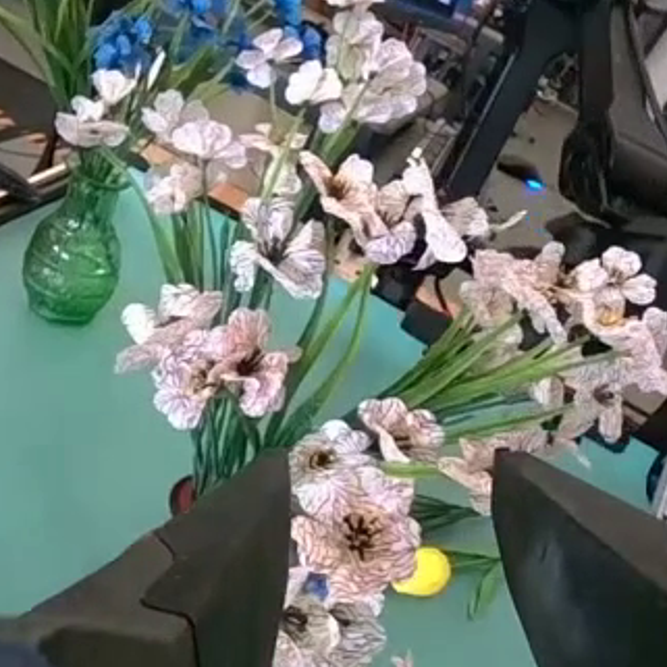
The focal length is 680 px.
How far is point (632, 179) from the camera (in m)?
0.45
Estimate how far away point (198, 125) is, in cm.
32.2
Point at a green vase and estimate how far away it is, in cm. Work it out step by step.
Location: (71, 264)
Endpoints: (49, 321), (103, 186)
Span in pixels = sqrt((103 - 49)**2 + (321 - 186)**2) = 145 px
Physical span ~ 11.9 cm
Distance = focal length * physical span / span in pixels = 680 * 11.9 / 145 = 55.8 cm
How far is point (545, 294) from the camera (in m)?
0.26
